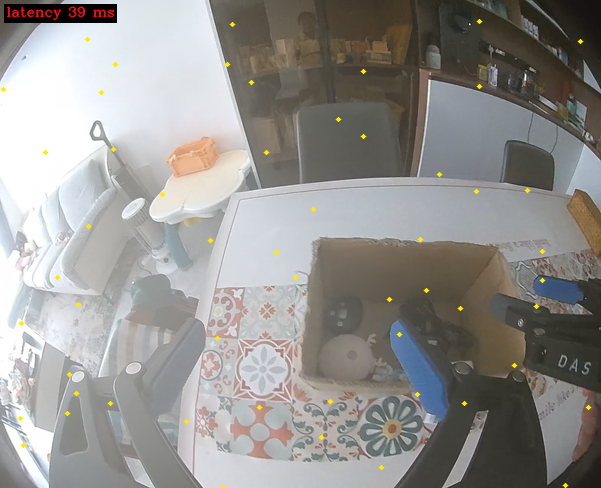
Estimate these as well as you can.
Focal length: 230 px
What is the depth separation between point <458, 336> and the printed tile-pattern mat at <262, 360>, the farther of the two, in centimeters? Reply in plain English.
7.3 centimetres farther.
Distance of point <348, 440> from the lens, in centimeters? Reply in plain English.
It's 22.8 centimetres away.
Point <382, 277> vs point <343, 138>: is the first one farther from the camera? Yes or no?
No.
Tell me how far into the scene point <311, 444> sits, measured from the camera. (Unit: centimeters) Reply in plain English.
It's roughly 23.1 centimetres from the lens.
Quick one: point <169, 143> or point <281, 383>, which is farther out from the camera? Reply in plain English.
The farther one is point <169, 143>.
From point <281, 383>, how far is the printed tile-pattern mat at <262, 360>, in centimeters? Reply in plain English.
Approximately 4.6 centimetres.
